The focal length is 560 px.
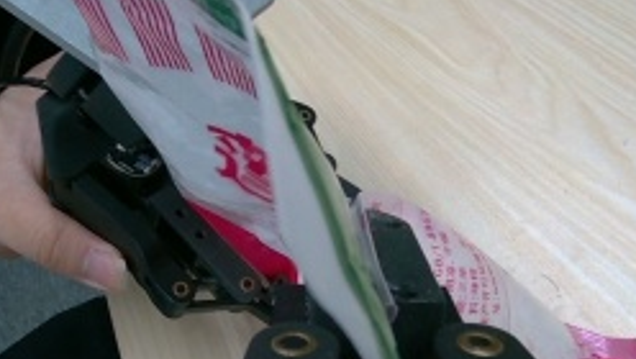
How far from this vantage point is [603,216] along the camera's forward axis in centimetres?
24.1

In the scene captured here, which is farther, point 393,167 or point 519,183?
point 393,167

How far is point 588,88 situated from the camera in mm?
291

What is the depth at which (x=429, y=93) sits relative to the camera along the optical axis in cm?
31.7

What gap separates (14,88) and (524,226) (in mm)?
215

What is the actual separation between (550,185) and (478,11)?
145mm

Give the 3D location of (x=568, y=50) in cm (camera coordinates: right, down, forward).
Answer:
(13.7, -7.0, 31.4)

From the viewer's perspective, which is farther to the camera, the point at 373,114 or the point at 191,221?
the point at 373,114

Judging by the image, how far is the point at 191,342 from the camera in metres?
0.248

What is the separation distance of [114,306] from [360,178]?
13.9 cm

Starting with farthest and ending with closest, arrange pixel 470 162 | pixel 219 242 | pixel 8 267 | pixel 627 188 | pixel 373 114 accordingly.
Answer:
pixel 8 267 → pixel 373 114 → pixel 470 162 → pixel 627 188 → pixel 219 242

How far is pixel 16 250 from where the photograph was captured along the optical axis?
0.640ft

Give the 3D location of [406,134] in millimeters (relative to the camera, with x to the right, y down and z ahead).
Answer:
(47, -23, 300)

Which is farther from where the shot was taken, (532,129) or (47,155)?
(532,129)

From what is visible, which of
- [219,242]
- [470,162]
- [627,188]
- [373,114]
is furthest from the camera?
[373,114]

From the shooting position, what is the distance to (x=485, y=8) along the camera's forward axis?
1.164 ft

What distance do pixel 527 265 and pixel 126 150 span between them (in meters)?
0.166

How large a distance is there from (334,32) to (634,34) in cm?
17.5

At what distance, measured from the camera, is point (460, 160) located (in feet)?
0.920

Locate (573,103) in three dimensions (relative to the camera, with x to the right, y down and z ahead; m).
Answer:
(0.129, -0.038, 0.287)

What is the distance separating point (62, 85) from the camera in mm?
183

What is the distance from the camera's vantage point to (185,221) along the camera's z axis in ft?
0.599

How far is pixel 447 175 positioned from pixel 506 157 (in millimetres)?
30
